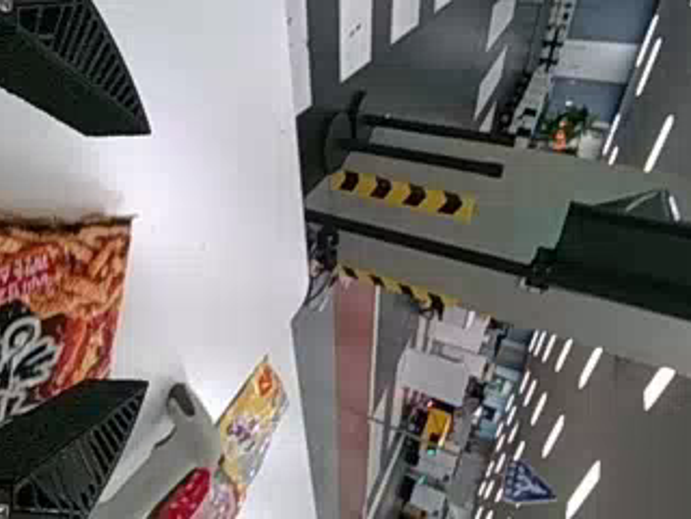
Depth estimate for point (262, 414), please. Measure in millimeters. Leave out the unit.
747

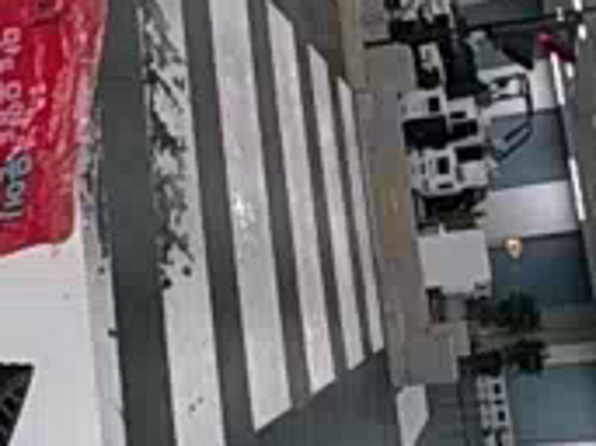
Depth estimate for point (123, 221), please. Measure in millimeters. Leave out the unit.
2351

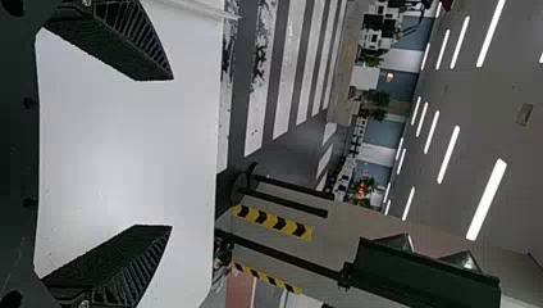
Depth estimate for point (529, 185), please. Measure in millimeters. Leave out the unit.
2801

